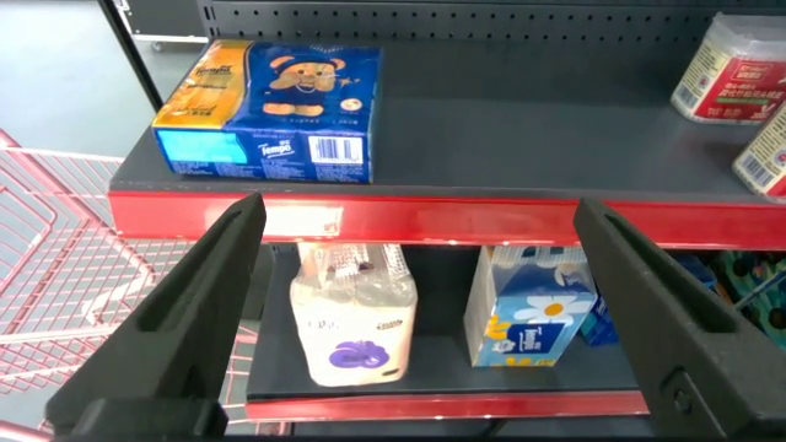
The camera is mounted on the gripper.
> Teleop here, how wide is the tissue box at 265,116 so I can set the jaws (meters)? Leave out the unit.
0.167
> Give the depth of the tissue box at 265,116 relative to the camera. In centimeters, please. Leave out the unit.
31.0
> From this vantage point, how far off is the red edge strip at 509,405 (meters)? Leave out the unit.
0.679
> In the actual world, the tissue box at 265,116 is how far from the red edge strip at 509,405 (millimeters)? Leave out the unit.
616
